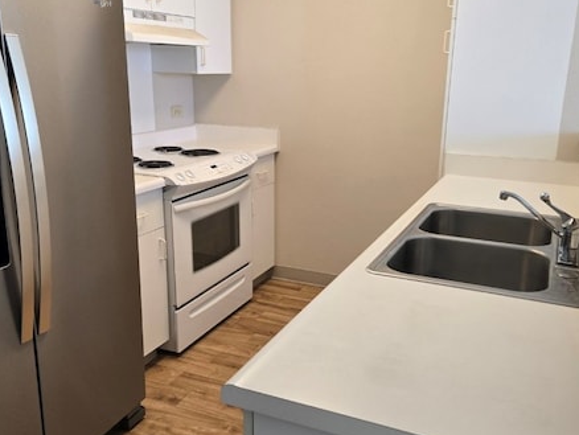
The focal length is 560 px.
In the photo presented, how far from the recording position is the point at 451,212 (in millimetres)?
2002

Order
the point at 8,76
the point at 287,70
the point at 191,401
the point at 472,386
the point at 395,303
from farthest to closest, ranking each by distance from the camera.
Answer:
the point at 287,70
the point at 191,401
the point at 8,76
the point at 395,303
the point at 472,386

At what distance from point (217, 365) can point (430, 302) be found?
1782 millimetres

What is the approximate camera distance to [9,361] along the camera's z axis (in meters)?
1.69

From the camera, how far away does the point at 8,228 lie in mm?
1630

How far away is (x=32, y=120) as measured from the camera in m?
1.62

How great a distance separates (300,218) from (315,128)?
61 centimetres

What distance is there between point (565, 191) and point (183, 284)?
1.79m

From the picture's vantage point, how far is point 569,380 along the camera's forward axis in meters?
0.94

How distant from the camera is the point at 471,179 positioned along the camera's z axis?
8.07 feet

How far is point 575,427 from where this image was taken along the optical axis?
81 centimetres

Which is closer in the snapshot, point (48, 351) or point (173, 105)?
point (48, 351)

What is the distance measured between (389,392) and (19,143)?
4.06 ft

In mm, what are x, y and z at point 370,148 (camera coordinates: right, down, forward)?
(501, -423, 3448)

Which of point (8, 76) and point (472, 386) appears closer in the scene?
point (472, 386)

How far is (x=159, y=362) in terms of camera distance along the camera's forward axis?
283 cm

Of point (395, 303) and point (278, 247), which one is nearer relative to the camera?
point (395, 303)

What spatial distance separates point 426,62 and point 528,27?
0.95 m

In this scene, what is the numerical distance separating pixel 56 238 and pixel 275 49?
2183mm

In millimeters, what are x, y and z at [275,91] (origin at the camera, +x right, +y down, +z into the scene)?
(-87, -803, 3611)

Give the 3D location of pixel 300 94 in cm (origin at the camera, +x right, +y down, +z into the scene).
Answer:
(7, -77, 355)

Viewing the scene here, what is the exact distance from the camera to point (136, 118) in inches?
131

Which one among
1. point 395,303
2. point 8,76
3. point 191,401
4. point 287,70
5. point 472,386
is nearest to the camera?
point 472,386
